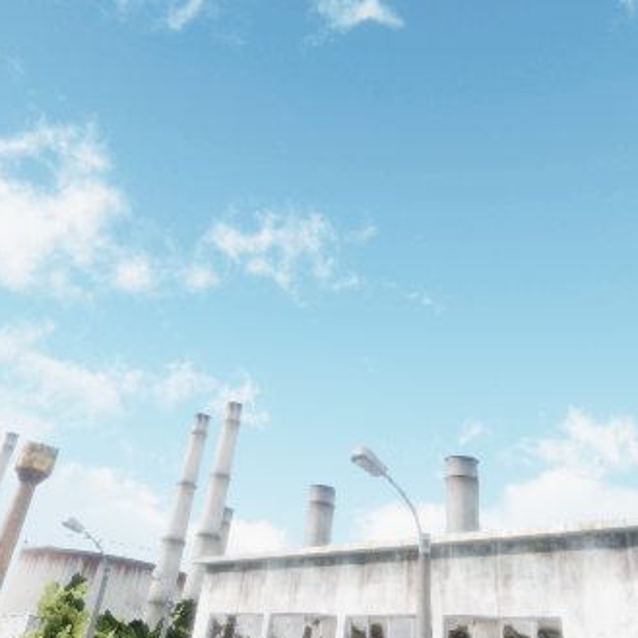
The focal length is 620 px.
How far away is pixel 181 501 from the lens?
74438 mm

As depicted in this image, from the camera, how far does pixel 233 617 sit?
29208 millimetres

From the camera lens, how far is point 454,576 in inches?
772

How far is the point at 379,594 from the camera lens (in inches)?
844

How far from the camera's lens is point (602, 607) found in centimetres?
1625

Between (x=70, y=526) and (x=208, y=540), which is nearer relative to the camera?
(x=70, y=526)

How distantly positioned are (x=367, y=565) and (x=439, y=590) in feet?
10.4

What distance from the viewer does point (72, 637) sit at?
3947 centimetres

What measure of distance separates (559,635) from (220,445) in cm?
4576

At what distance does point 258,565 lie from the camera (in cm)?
2659

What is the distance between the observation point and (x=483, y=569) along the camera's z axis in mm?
18993

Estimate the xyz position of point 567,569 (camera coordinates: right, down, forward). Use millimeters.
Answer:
(6409, 6399, 17214)

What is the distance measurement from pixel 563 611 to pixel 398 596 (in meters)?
5.58

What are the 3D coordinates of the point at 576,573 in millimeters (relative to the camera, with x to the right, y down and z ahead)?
(6571, 6411, 17000)

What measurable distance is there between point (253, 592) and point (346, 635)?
5498 millimetres

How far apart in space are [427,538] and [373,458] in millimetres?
2384

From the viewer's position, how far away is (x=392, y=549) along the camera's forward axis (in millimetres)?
21716

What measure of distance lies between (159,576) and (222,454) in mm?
36142

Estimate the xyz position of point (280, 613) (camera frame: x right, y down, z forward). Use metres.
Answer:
(-1.53, 10.89, 24.67)
